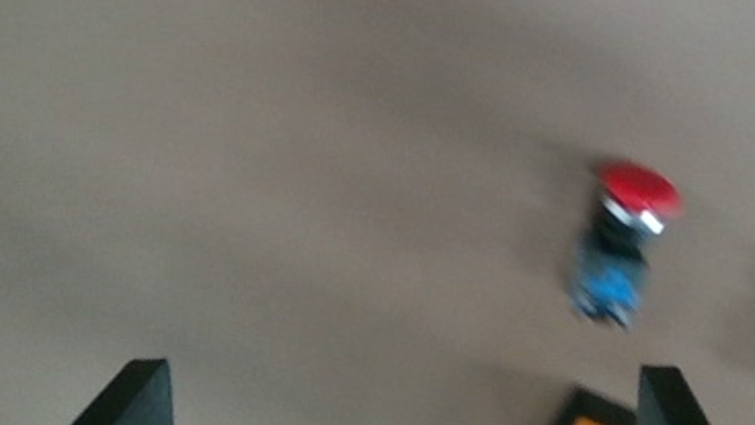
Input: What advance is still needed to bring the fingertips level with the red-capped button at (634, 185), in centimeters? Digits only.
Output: 23.3
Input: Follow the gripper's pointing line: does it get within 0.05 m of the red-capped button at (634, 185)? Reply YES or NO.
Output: NO
